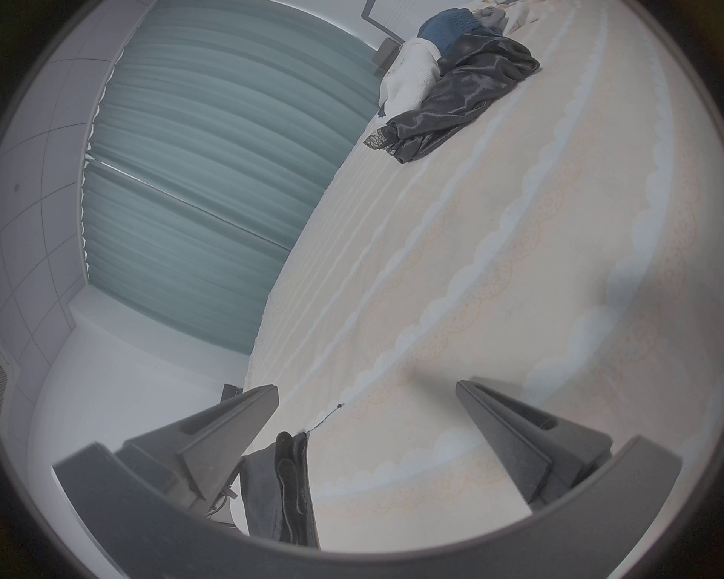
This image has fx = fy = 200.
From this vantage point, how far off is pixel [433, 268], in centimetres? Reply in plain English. The camera sees pixel [433, 268] at a depth of 14.6 centimetres.
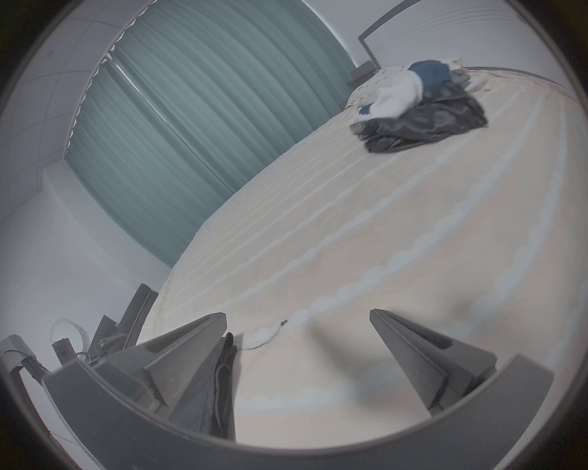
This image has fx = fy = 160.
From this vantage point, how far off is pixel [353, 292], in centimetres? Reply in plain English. The camera sees pixel [353, 292] at a depth of 13.6 centimetres.
